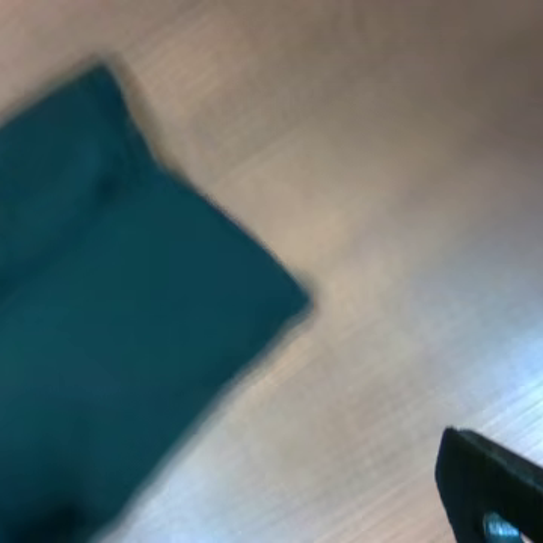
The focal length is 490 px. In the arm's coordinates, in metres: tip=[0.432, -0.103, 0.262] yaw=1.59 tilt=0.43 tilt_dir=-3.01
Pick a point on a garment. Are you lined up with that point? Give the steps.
Garment: at (52, 323)
Spot straight below the gripper: (233, 316)
Gap right in the image ≈ -0.140 m
Gap up in the image ≈ -0.007 m
Image right, in the arm's axes = (cos(yaw), sin(yaw)) = (cos(1.59), sin(1.59)) = (-0.019, 1.000)
Image up, in the arm's axes = (-sin(yaw), cos(yaw)) = (-1.000, -0.019)
Move = gap right · image right + gap up · image up = -0.140 · (-0.019, 1.000) + (-0.007) · (-1.000, -0.019) = (0.010, -0.140) m
Goal = tip + move = (0.432, -0.103) + (0.010, -0.140) = (0.442, -0.243) m
Distance to move = √(0.010² + (-0.140)²) = 0.140 m
Lined up (within 0.02 m)? 0.140 ≥ 0.02, so no
